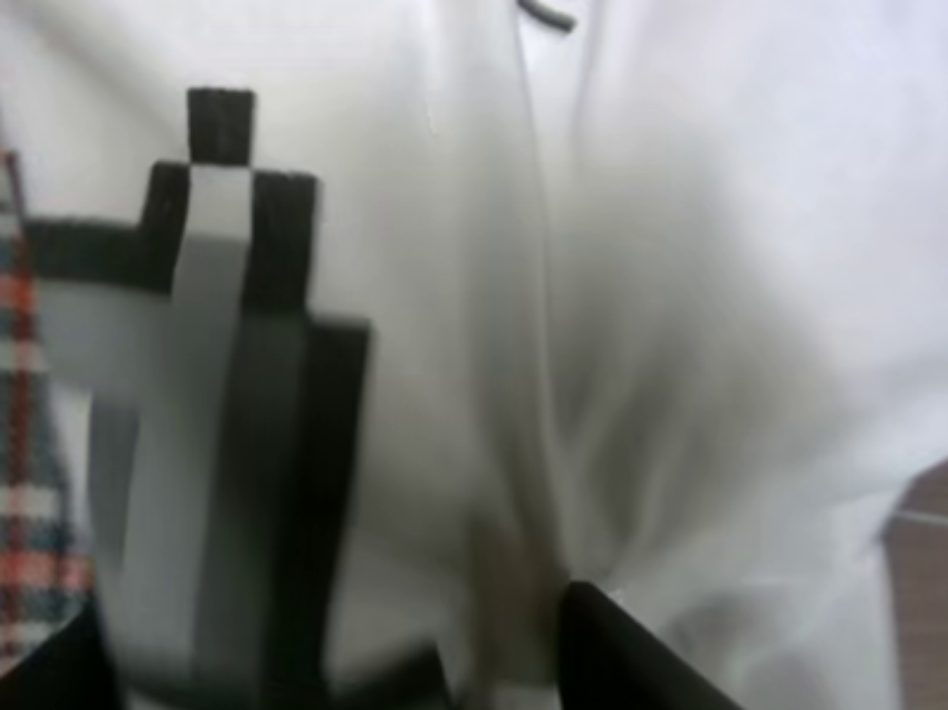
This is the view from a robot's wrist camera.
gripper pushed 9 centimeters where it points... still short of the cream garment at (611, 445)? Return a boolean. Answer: False
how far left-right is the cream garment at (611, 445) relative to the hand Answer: Right 42 millimeters
